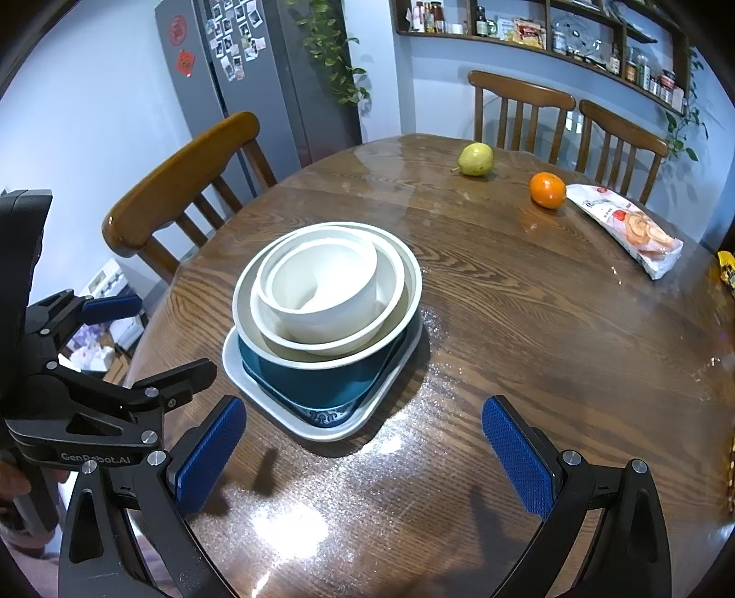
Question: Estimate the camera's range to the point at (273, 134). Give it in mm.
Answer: About 1003 millimetres.

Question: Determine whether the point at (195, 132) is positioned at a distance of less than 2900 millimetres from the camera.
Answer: yep

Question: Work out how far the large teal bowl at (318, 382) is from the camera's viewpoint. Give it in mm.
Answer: Estimated at 197 millimetres.

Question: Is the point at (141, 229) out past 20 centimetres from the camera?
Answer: yep

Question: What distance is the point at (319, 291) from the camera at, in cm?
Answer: Roughly 22.6 centimetres from the viewpoint.

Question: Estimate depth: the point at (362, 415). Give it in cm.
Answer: 19.1 centimetres, roughly.

